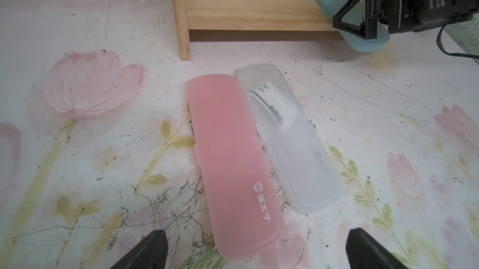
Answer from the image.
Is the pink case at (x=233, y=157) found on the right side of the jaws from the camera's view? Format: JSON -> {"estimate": false}
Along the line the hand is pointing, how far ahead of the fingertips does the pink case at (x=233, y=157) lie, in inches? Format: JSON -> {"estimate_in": 4.9}
